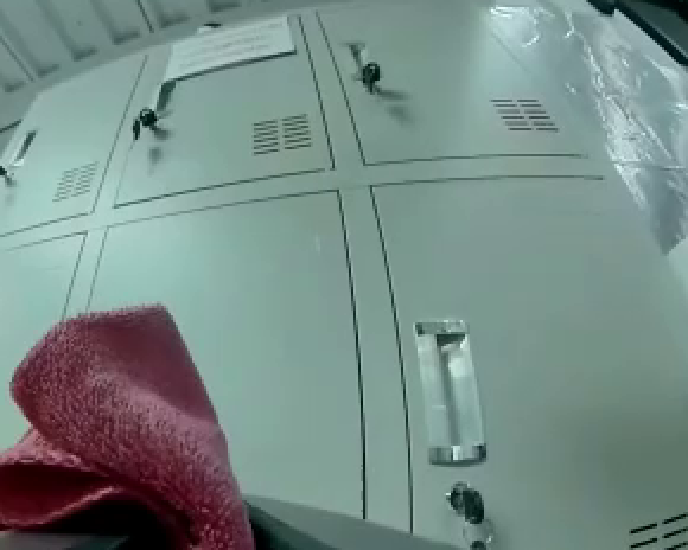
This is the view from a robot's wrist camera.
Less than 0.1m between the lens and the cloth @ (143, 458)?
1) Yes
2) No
1)
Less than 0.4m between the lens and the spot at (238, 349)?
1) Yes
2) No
1)
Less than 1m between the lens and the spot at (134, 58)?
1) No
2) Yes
2)
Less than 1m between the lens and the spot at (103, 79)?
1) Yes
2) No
1)
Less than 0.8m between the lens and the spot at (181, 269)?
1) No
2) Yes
2)
